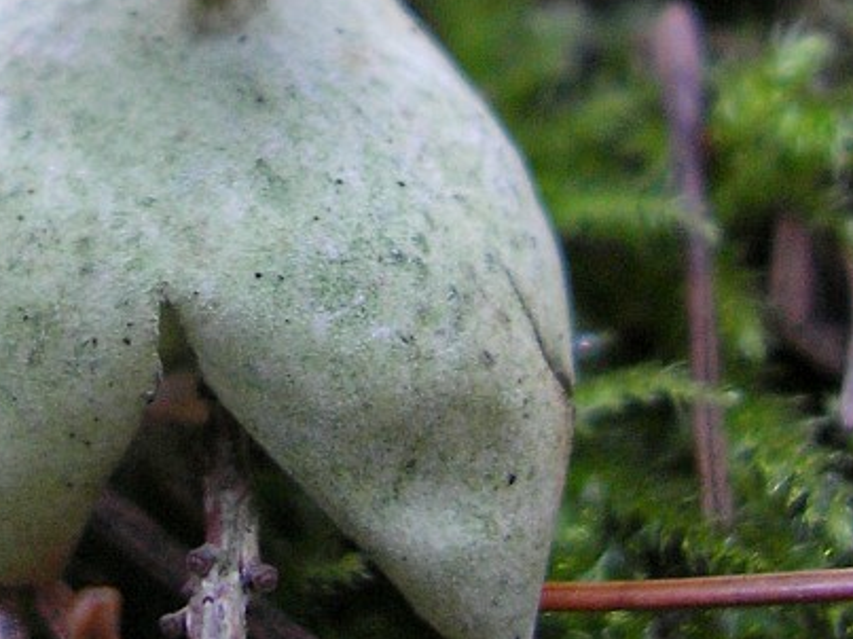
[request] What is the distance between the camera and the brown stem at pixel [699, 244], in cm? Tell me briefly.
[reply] Maybe 7.1 cm.
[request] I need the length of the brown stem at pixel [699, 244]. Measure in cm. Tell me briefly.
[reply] close to 1.8 cm
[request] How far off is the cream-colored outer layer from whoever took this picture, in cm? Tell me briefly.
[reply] Depth: 5.9 cm.
